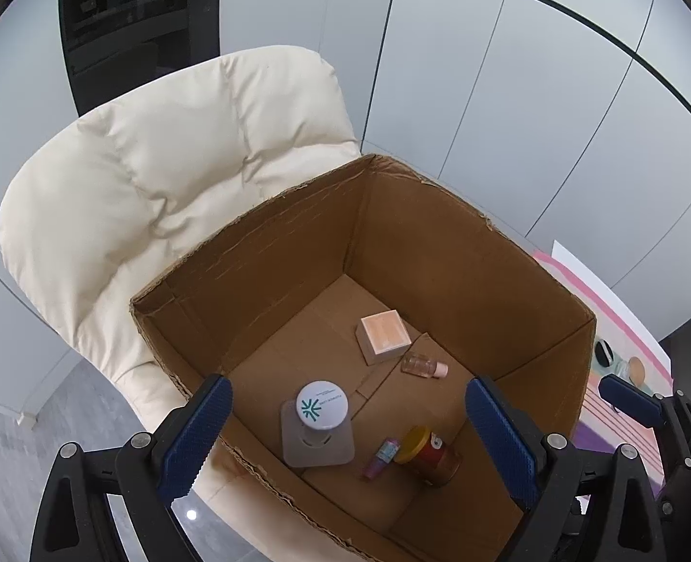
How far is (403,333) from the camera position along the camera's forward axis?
14.23 inches

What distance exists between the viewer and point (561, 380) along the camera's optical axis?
0.216 m

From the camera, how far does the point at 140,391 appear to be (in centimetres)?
22.9

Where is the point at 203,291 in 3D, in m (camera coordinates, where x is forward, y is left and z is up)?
(0.224, 0.116, -0.007)

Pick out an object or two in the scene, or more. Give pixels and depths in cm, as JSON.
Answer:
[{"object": "pink cap", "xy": [441, 369], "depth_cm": 37.4}, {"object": "small peach box", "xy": [382, 334], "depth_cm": 35.8}, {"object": "open cardboard box", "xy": [447, 239], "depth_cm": 30.2}, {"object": "purple tube", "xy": [380, 458], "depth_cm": 29.8}, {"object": "cream chair", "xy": [157, 186], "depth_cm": 28.2}, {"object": "white-capped bottle", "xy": [322, 411], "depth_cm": 29.6}]

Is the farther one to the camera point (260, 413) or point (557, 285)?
point (260, 413)

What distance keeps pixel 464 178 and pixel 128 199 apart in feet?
4.008

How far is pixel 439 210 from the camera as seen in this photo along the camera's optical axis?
287 mm

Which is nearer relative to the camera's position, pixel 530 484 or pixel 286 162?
pixel 530 484

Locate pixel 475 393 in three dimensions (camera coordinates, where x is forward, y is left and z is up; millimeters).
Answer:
(100, -50, -42)

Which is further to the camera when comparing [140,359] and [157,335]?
[140,359]

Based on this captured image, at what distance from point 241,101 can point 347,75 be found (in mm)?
857

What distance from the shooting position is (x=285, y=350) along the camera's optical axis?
1.245 ft

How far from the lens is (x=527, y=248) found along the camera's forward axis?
1133mm

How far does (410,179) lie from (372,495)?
0.359m

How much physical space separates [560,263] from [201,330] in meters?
0.647

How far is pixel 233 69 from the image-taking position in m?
0.299

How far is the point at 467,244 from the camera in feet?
0.939
